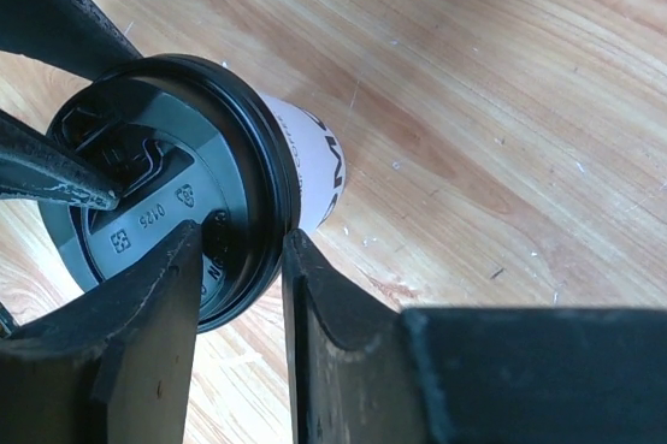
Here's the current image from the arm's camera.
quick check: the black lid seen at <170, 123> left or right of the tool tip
left
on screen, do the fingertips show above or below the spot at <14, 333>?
above
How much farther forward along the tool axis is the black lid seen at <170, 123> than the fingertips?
~2.3 centimetres
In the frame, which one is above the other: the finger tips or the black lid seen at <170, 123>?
the black lid seen at <170, 123>
